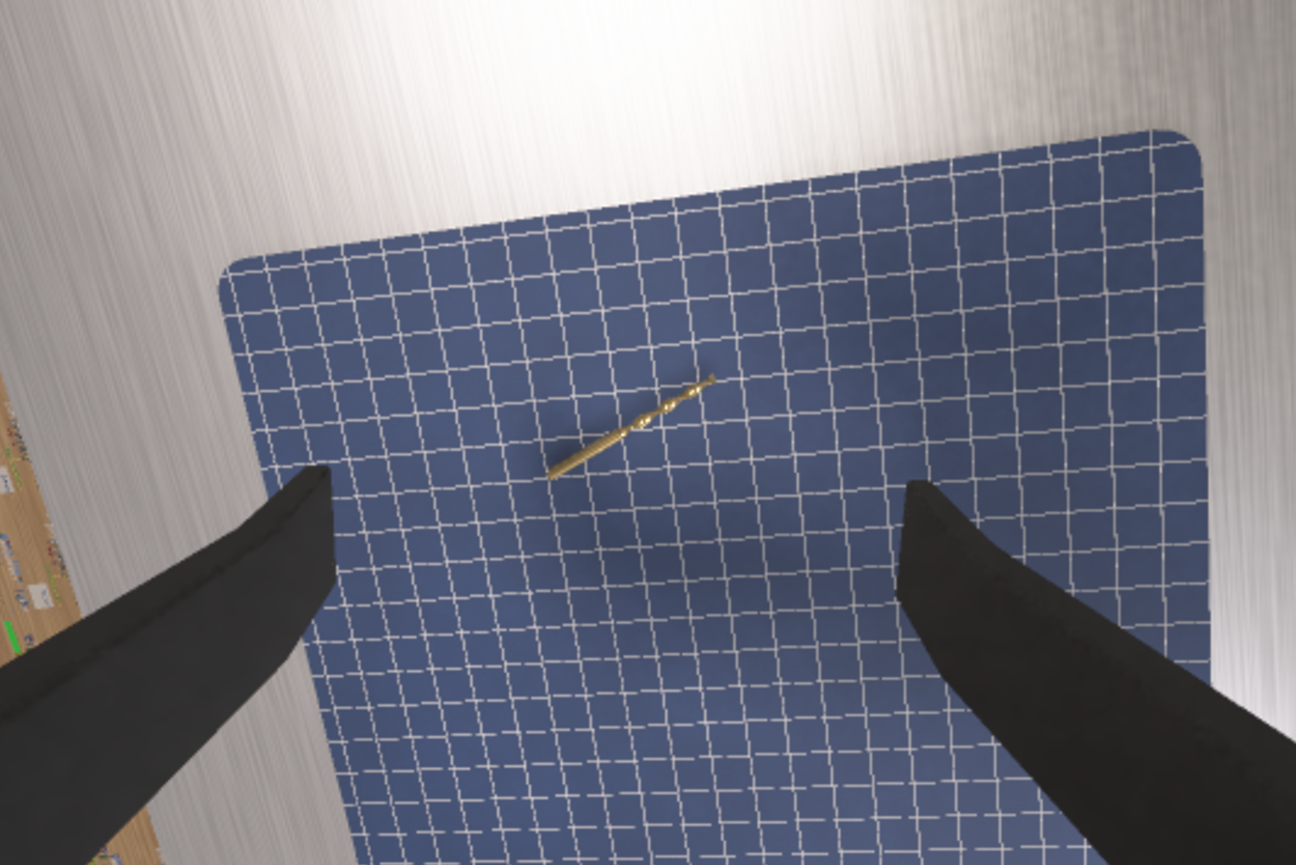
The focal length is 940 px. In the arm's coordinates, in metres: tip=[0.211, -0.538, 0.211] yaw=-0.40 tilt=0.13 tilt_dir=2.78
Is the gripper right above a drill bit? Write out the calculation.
Drill bit: pixel (624, 430)
Spot straight below the gripper: (668, 369)
Error right in the picture ~ -0.012 m
Error up in the picture ~ -0.019 m
Picture right, in the arm's axes = (cos(yaw), sin(yaw)) = (cos(-0.40), sin(-0.40)) = (0.921, -0.389)
Picture up, in the arm's axes = (-sin(yaw), cos(yaw)) = (0.389, 0.921)
Move = error right * picture right + error up * picture up = -0.012 * (0.921, -0.389) + (-0.019) * (0.389, 0.921) = (-0.018, -0.013) m
Goal = tip + move = (0.211, -0.538) + (-0.018, -0.013) = (0.193, -0.551) m
Distance to move = sqrt((-0.018)**2 + (-0.013)**2) = 0.022 m
Lined up (within 0.02 m)? 0.022 >= 0.02, so no
